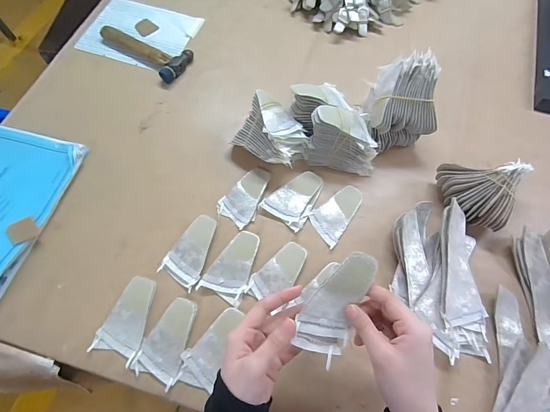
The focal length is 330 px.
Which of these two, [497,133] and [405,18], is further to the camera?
[405,18]

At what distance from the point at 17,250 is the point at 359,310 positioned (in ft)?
1.513

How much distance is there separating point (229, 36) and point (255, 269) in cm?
45.9

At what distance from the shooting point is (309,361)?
0.410 metres

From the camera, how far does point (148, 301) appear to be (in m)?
0.441

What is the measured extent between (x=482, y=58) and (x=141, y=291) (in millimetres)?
705

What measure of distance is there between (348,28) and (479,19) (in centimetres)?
26.6

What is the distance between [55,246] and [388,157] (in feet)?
1.715

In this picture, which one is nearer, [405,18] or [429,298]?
[429,298]

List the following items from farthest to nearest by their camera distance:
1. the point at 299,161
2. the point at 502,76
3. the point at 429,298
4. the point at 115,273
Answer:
the point at 502,76
the point at 299,161
the point at 115,273
the point at 429,298

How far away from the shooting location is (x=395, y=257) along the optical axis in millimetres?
457

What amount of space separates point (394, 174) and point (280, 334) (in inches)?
13.23

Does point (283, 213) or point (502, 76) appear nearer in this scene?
point (283, 213)

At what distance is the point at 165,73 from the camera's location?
0.592m

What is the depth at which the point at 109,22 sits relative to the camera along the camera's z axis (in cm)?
65.9

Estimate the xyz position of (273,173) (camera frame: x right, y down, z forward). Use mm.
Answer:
(-2, -51, 527)

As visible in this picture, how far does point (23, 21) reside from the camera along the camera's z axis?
5.322 feet

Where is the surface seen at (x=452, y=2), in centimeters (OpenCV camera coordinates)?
(36.3, -41.4, 68.4)

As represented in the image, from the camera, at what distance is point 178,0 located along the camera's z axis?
0.700m

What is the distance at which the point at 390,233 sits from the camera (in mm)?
471

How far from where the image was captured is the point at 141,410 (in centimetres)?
100.0

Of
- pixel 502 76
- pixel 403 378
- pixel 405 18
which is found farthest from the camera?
pixel 405 18

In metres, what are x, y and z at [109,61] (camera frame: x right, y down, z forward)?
(-0.307, -0.268, 0.632)
